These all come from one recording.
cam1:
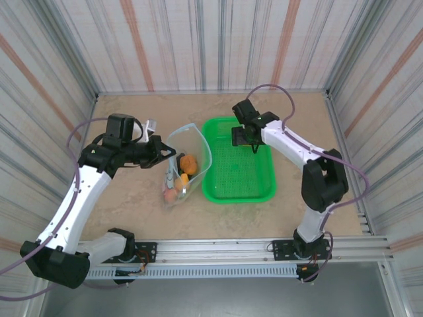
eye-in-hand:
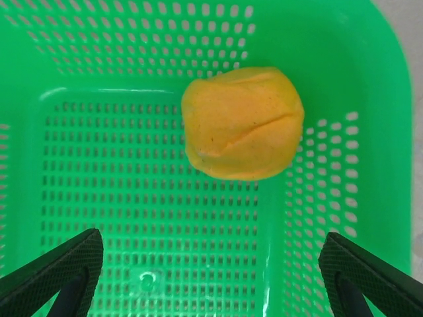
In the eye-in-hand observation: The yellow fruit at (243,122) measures 67 mm across.
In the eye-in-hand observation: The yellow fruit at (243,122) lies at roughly 137 mm from the camera.
